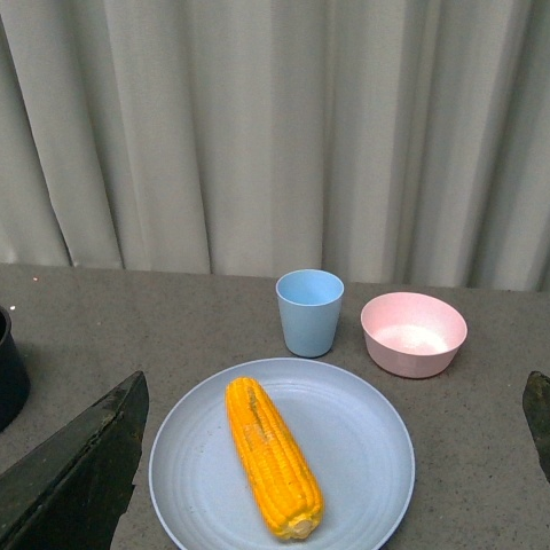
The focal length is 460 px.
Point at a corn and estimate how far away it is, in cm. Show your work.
Location: (284, 487)
Opposite edges: (245, 470), (298, 446)
Apparent size = √((298 - 245)² + (470 - 446)²) = 58 px
True size ≈ 4.6 cm
Distance from the camera = focal length × true size / apparent size = 460 × 4.6 / 58 = 36.5 cm
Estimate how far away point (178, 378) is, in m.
0.510
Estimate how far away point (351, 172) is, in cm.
62.4
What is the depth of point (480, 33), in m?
0.522
